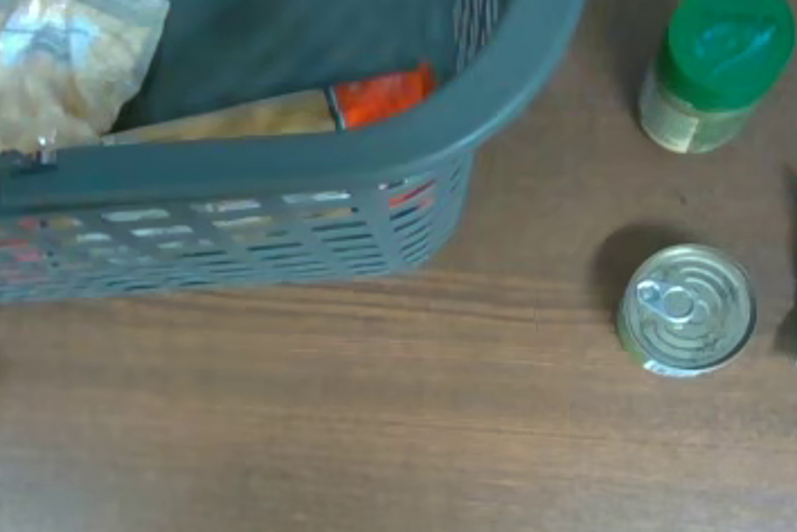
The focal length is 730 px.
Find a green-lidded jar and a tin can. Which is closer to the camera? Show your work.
Green-lidded jar: at (728, 48), depth ≈ 38.9 cm
Tin can: at (687, 309), depth ≈ 42.9 cm
Depths: 38.9 < 42.9
Answer: green-lidded jar
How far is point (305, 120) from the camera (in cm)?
44.2
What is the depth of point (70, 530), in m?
0.49
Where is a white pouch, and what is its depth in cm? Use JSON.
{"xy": [66, 32], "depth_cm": 48.4}
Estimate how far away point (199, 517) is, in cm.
48.4
